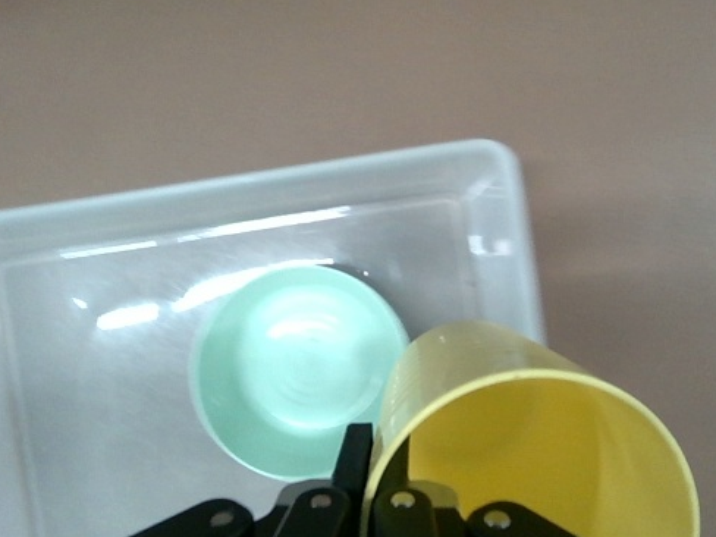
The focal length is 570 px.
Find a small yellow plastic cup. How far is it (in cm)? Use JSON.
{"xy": [502, 418], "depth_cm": 20.3}
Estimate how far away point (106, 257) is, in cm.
34.9
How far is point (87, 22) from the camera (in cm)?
35.1
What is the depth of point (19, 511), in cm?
34.4
